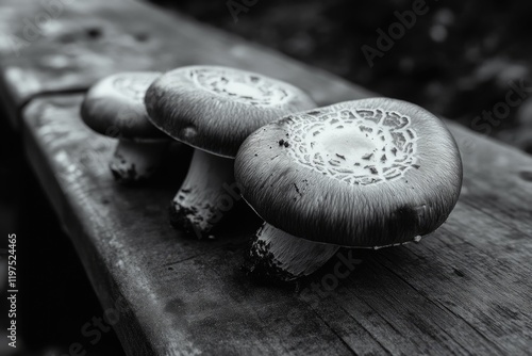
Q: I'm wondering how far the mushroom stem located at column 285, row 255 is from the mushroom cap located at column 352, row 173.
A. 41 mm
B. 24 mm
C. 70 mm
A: A. 41 mm
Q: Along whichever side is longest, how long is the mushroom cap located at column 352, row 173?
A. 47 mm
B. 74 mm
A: B. 74 mm
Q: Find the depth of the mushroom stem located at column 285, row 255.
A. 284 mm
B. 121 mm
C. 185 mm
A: A. 284 mm
